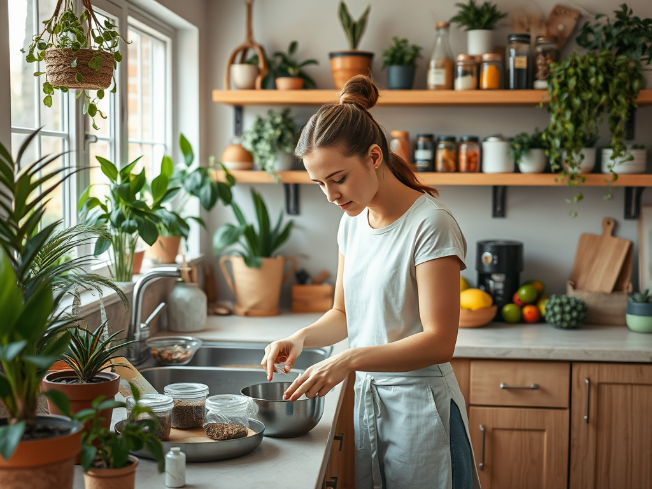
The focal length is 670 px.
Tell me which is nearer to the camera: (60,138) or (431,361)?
(431,361)

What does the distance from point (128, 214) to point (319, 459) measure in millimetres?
1032

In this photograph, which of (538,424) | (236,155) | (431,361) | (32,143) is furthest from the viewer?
(236,155)

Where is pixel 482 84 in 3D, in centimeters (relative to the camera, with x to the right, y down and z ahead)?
(66, -67, 280)

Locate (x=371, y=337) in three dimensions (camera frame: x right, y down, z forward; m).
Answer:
(0.11, 0.23, 1.62)

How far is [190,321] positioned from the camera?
257 cm

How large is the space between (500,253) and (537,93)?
676mm

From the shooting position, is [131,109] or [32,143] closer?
[32,143]

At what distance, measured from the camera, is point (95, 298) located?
193cm

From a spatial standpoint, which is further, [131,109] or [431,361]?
[131,109]

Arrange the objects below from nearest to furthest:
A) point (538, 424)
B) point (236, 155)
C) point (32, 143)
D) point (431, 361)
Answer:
point (431, 361)
point (32, 143)
point (538, 424)
point (236, 155)

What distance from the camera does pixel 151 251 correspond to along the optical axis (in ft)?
8.71

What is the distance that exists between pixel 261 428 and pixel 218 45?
2.15 m

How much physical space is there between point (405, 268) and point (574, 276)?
5.65ft

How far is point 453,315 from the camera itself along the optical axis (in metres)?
1.45

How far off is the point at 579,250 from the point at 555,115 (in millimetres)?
661

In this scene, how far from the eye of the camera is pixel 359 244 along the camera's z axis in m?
1.69

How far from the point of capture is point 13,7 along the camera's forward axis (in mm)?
1778

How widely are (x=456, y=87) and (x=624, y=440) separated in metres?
1.53

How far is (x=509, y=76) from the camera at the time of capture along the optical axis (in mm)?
2857

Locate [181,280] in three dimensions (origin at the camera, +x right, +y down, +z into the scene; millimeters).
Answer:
(-560, 140, 2586)

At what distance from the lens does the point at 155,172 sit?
9.48 ft

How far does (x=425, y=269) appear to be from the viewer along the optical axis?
1.48 m
